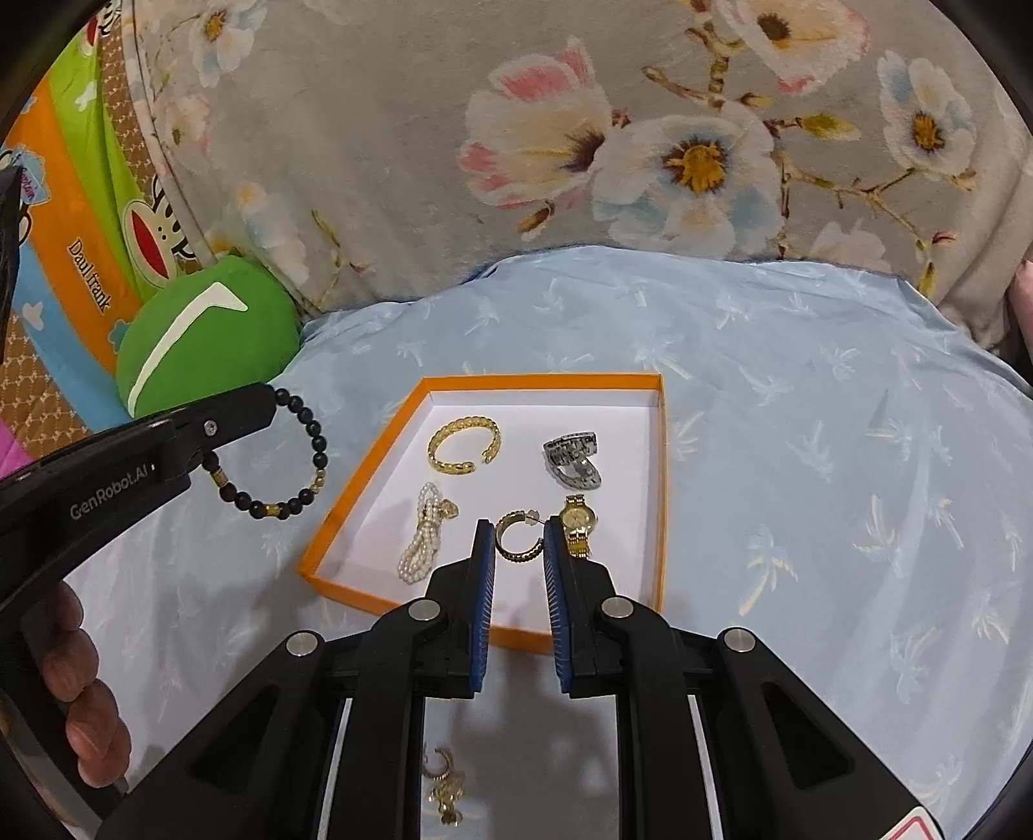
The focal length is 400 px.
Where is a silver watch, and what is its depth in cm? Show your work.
Pixel: (574, 462)
Opposite edges: (546, 465), (589, 461)
Size in pixels = sqrt((589 - 546)^2 + (465 - 461)^2) = 43 px
True size ≈ 3.0 cm
Distance from the camera = focal length * true size / size in pixels = 400 * 3.0 / 43 = 27.9 cm
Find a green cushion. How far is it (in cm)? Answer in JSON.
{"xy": [207, 333], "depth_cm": 45.7}
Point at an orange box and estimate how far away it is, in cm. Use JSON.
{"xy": [362, 492], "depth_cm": 27.2}
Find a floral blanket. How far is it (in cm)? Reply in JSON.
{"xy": [580, 130], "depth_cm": 31.8}
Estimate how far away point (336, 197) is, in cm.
41.5
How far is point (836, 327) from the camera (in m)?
0.286
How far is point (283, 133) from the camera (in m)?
0.335
